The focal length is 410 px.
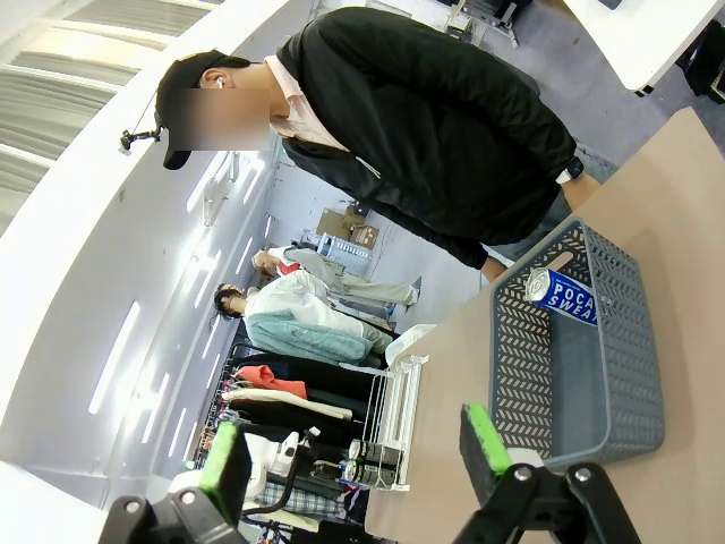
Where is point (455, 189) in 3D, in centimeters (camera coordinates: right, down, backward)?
(19.0, -18.1, -75.9)

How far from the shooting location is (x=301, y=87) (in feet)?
2.271

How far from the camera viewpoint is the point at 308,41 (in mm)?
634

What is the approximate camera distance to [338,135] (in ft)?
2.406

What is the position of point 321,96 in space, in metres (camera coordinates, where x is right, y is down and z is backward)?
(-0.063, -0.333, -0.681)

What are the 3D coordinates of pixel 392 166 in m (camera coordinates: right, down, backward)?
(0.067, -0.219, -0.740)

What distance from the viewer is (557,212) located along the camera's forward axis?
821mm

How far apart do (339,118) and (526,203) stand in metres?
0.406

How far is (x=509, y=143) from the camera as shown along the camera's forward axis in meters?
0.705

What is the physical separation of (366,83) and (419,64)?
9.6cm

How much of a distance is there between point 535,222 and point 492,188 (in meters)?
0.150

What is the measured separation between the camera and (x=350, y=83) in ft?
2.122

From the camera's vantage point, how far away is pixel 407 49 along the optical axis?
60.2 cm

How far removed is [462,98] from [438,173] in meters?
0.148

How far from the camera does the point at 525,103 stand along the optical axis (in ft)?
2.062

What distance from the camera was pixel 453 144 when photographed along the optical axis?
704mm

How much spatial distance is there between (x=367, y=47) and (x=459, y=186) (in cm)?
30.8

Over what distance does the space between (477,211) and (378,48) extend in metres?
0.369
